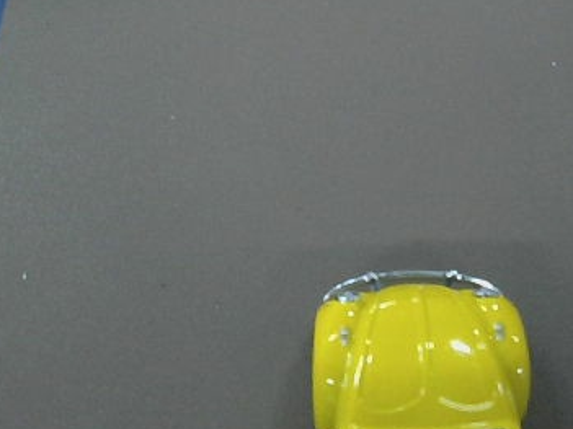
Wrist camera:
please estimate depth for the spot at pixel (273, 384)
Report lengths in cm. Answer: approx. 19cm
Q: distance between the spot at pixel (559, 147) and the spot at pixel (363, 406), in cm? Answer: approx. 11cm
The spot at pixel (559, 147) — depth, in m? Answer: approx. 0.21m
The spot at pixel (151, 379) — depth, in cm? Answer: approx. 20cm
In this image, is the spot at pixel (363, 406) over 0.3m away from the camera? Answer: no
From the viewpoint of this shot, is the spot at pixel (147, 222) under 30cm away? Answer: yes
